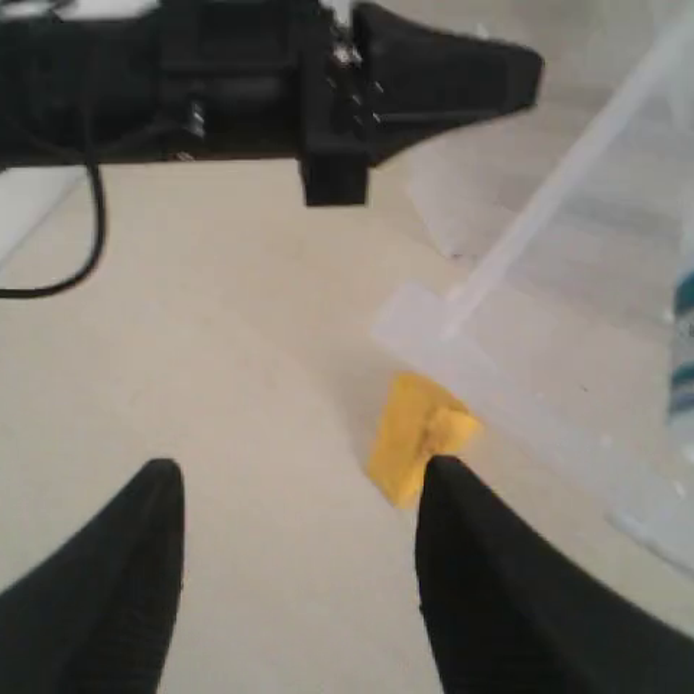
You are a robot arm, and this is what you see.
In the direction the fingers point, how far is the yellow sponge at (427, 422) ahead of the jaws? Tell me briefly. 23.1cm ahead.
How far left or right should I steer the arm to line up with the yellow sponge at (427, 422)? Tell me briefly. My estimate is 6.8cm right.
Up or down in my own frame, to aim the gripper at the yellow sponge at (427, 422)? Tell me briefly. You'd move down.
